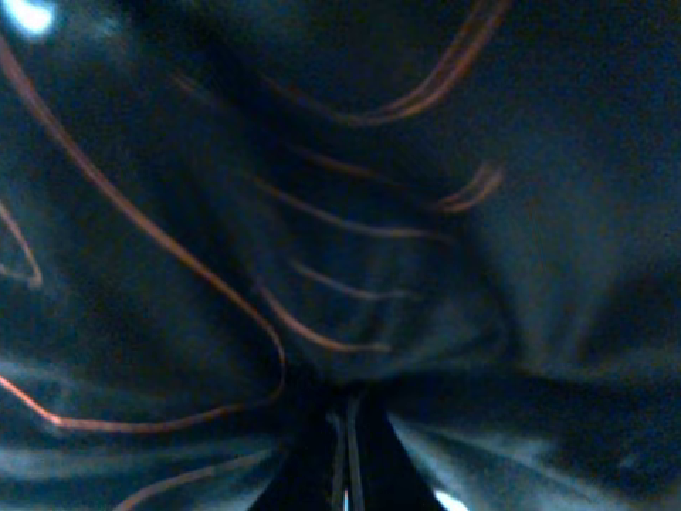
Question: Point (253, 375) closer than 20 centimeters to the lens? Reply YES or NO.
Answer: YES

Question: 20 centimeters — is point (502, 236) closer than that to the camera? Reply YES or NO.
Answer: YES

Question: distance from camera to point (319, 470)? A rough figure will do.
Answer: Point (319, 470) sits about 6 centimeters away.

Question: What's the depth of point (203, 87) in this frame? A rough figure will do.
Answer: That's 11 centimeters.

